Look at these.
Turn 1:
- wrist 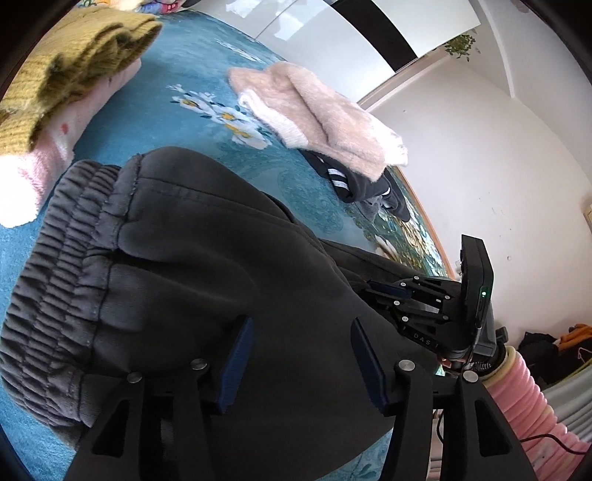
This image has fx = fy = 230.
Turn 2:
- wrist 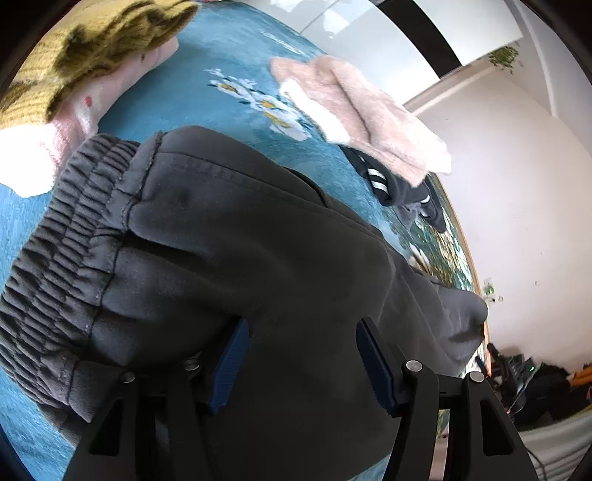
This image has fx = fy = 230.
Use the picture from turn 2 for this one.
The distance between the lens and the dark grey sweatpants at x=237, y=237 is 10.6 centimeters.
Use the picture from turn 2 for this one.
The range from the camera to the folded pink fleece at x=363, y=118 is 30.9 centimeters.
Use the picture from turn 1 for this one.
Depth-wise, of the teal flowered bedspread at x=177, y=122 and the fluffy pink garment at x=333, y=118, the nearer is the teal flowered bedspread.
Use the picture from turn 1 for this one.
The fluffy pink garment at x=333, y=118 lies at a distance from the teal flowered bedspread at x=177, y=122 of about 23.8 centimeters.
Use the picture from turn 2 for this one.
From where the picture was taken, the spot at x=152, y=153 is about 7.3 centimeters away.
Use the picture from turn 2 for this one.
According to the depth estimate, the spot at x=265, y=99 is 28.5 centimeters from the camera.
